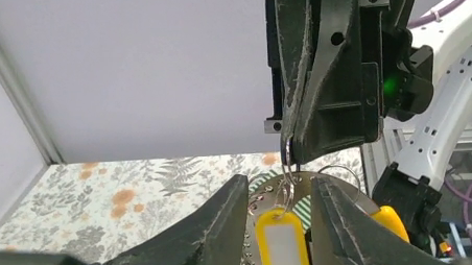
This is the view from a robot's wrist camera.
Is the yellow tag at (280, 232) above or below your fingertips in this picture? below
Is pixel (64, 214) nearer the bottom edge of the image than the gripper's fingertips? yes
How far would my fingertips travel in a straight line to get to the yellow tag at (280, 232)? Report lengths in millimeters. ~42 millimeters
